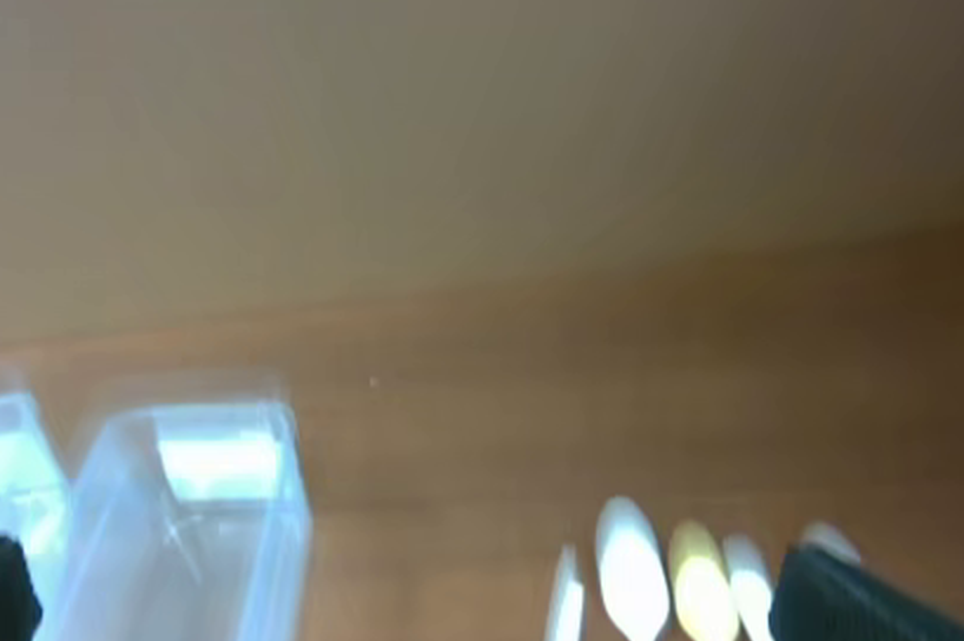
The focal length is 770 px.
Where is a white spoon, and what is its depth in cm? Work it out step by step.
Pixel: (630, 569)
Edges: (609, 617), (668, 603)
Apparent size = √((668 - 609)² + (617 - 603)²) = 61 px
Physical size ≈ 3.6 cm
Depth = focal length · physical size / apparent size = 770 · 3.6 / 61 = 45.4 cm
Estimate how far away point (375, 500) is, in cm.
54.2
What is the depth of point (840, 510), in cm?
48.3
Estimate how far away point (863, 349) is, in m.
0.581
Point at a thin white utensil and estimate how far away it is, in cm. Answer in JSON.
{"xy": [703, 595], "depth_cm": 44.9}
